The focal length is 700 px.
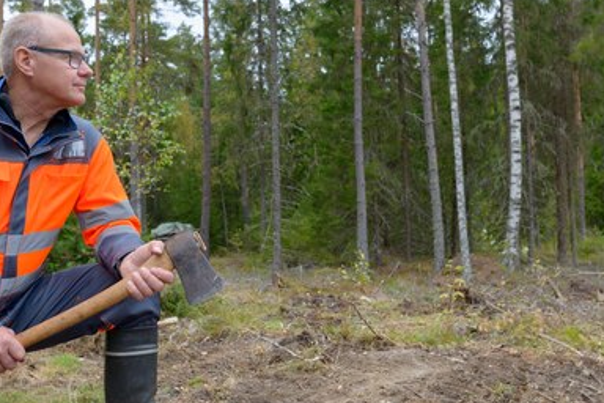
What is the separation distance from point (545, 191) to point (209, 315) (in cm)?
1198

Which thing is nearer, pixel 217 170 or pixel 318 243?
pixel 318 243

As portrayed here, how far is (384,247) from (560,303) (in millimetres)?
11044

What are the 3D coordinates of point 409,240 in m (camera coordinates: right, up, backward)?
(3.17, -1.13, -20.64)

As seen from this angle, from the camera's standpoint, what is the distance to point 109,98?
13099 mm

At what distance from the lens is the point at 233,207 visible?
3419 cm

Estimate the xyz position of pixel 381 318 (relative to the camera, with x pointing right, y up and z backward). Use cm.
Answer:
(105, -155, -930)

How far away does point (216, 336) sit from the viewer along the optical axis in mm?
8071

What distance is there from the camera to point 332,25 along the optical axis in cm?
1941

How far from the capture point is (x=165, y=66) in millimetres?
22290

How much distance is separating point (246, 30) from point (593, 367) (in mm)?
17330

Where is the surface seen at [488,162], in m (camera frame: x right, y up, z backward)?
(4.80, 1.00, -18.08)

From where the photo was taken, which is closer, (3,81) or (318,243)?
(3,81)

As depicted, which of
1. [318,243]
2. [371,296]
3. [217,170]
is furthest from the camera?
[217,170]

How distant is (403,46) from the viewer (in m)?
19.6

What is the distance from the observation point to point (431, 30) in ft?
64.6

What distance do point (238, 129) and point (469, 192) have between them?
9.03 m

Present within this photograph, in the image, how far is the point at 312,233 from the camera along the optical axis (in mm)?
21163

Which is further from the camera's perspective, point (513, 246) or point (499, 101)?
point (499, 101)

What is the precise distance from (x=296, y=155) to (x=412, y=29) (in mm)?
5544

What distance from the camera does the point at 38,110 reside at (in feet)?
8.57

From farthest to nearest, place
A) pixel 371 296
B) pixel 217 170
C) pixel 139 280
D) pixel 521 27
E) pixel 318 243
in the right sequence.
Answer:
1. pixel 217 170
2. pixel 318 243
3. pixel 521 27
4. pixel 371 296
5. pixel 139 280

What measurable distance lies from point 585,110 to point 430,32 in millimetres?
5598
